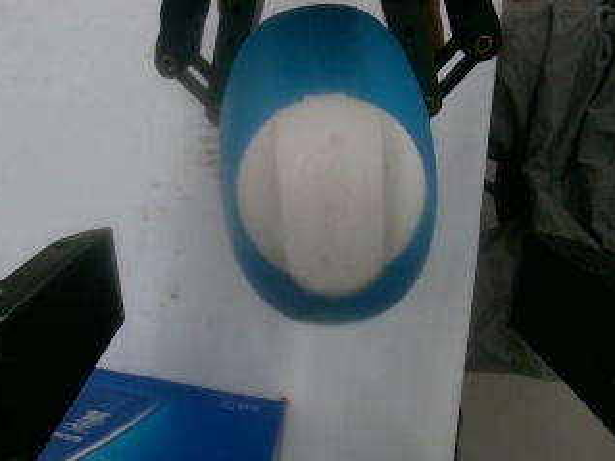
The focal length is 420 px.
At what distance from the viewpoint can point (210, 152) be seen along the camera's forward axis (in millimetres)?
374

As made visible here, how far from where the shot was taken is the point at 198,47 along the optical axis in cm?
13.5

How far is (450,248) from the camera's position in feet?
1.19

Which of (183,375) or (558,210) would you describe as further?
(558,210)

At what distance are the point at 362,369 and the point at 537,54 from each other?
389mm

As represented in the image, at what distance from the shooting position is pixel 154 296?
369mm

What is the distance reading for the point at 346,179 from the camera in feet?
0.25

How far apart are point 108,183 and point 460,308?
33.3cm

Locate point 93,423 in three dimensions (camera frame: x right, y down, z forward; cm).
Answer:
(-14.3, 12.9, 26.4)

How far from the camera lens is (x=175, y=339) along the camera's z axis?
1.202ft

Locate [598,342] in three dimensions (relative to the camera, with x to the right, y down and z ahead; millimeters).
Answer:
(50, 19, 76)

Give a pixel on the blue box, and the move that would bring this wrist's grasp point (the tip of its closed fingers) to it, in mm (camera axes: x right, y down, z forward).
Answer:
[160, 423], offset (-103, 129, 168)

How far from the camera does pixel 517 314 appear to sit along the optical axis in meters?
0.10

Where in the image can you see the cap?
[329, 206]

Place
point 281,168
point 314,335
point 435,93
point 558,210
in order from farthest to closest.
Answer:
point 558,210
point 314,335
point 435,93
point 281,168

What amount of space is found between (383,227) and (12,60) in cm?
46.8

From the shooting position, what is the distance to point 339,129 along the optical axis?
7.6cm

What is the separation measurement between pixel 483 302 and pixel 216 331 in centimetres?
29.3

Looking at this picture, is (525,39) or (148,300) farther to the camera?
(525,39)
